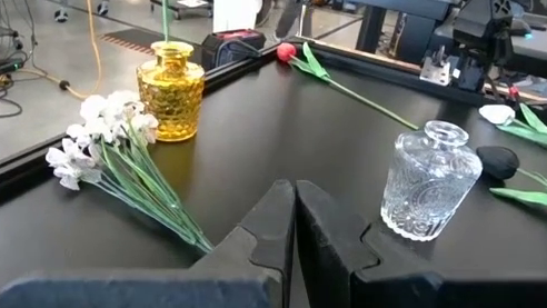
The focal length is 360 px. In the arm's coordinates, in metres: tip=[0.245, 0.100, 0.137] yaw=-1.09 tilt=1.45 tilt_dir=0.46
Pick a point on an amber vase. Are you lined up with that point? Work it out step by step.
Amber vase: pixel (170, 90)
Going straight down, the gripper lands: below the picture
Offset right in the picture: about -0.097 m
Offset up in the picture: about 0.266 m
Picture right, in the arm's axes = (cos(yaw), sin(yaw)) = (cos(-1.09), sin(-1.09)) = (0.462, -0.887)
Picture up, in the arm's axes = (-sin(yaw), cos(yaw)) = (0.887, 0.462)
Move = offset right * picture right + offset up * picture up = -0.097 * (0.462, -0.887) + 0.266 * (0.887, 0.462) = (0.191, 0.209) m
Target = tip + move = (0.245, 0.100) + (0.191, 0.209) = (0.436, 0.309) m
Distance to move = sqrt(0.191^2 + 0.209^2) = 0.283 m
Lined up (within 0.02 m)? 0.283 >= 0.02, so no
